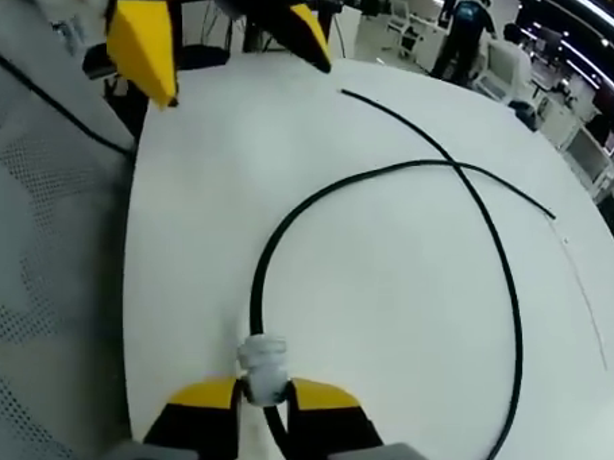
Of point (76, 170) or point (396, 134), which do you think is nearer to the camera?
point (76, 170)

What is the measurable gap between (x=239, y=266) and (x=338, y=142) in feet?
0.628

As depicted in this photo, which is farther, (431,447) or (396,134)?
(396,134)

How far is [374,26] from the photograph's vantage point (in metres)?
3.910

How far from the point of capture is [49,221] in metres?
0.141

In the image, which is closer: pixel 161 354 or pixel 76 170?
pixel 161 354

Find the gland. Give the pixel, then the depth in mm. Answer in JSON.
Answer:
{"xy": [266, 363], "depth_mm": 110}

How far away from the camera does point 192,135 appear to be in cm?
27.7

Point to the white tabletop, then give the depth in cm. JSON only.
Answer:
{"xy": [377, 308], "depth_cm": 19.6}

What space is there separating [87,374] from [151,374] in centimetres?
5.3

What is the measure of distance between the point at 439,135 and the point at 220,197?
345mm

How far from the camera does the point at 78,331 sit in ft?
0.458

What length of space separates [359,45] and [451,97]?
3736 mm

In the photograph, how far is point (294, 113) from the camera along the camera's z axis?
33.6cm

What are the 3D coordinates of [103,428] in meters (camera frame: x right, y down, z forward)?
(-0.129, 0.129, 0.115)

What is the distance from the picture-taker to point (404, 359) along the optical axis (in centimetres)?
17.5

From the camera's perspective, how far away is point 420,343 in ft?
0.607

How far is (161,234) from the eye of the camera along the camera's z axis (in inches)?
7.76

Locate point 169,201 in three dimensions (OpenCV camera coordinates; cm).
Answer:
(-11.4, -2.5, 21.7)
